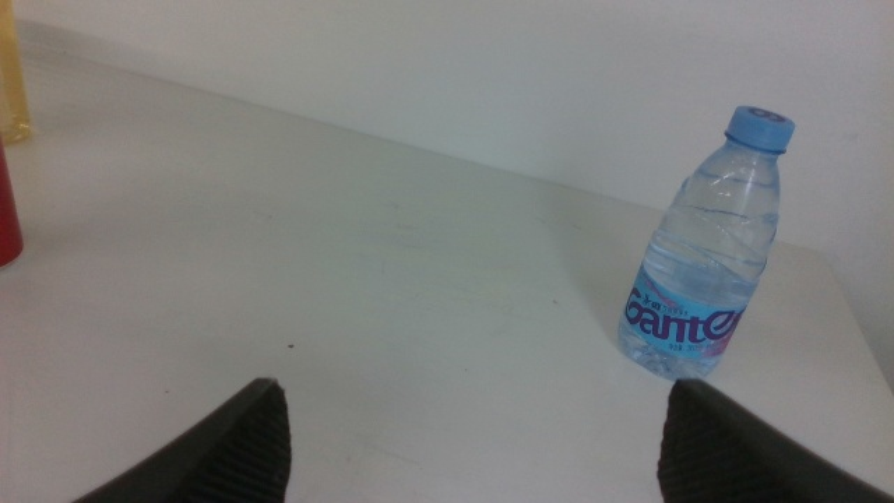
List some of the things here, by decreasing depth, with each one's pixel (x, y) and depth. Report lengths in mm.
- yellow bottle: [14, 118]; 526 mm
- red cylindrical object: [11, 242]; 388 mm
- clear plastic water bottle: [704, 261]; 352 mm

